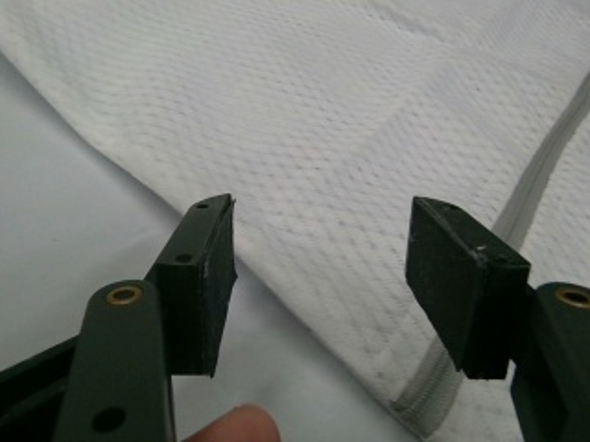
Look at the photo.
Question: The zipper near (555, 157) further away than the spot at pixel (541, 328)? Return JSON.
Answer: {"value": true}

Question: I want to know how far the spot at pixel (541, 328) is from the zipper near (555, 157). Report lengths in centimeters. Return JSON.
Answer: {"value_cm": 15.8}

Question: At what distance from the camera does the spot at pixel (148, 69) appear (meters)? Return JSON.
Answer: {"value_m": 0.180}

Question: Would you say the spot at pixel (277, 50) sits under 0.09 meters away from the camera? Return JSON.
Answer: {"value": false}

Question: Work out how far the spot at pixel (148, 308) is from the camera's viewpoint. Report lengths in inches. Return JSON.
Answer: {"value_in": 2.6}

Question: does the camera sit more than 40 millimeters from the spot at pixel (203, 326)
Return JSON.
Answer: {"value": true}

